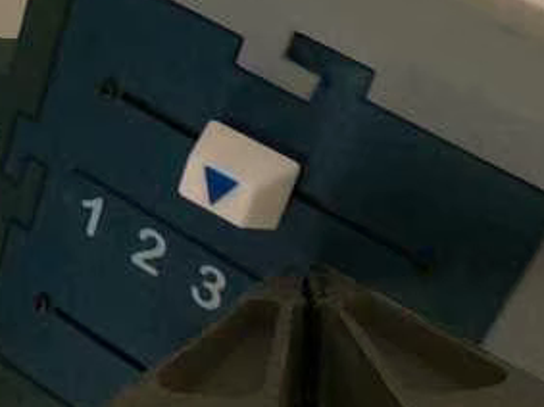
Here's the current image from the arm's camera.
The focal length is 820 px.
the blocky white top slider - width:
2.0 centimeters.
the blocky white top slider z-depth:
14.1 centimeters.
